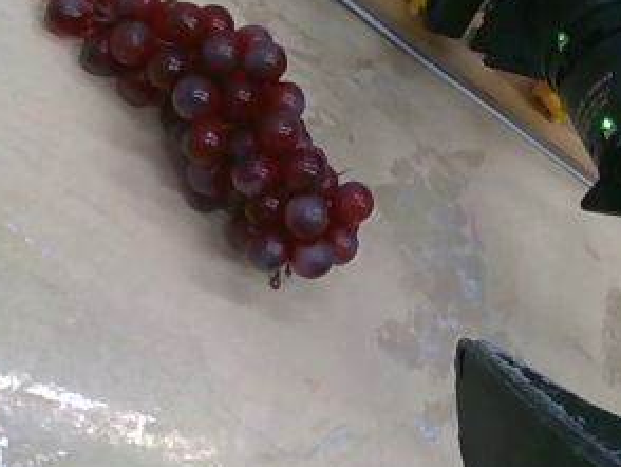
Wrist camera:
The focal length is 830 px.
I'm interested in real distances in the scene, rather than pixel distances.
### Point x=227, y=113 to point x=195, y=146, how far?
Best guess: 2.5 cm.

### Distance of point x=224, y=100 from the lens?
The depth is 37.1 cm.

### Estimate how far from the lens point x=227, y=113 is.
About 37.2 cm from the camera.

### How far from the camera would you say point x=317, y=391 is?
That's 42.6 cm.

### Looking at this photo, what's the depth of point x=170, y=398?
Roughly 37.3 cm from the viewpoint.

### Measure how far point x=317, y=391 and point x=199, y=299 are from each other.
8.2 cm

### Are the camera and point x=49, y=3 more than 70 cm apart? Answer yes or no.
No

